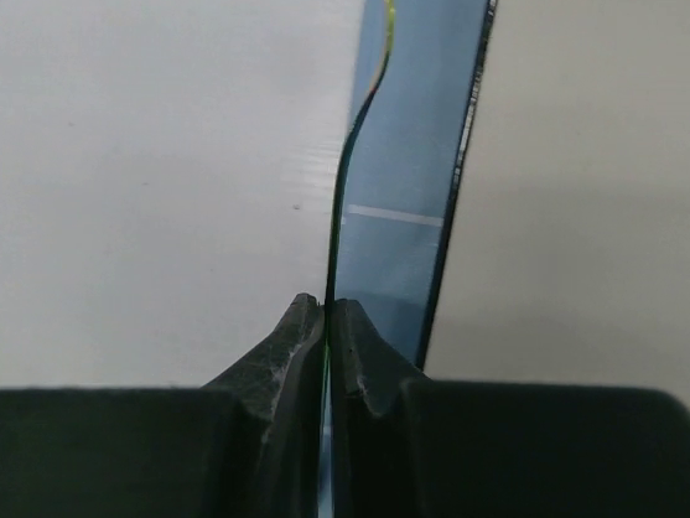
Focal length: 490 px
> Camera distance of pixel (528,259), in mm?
Roughly 143 millimeters.
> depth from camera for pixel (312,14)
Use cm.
Roughly 17.3 centimeters.
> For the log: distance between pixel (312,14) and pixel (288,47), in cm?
Roughly 1.5 centimeters.
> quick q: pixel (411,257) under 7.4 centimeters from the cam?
Nope.
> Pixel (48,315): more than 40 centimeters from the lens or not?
Nope.
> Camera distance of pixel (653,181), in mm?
Roughly 132 millimeters.
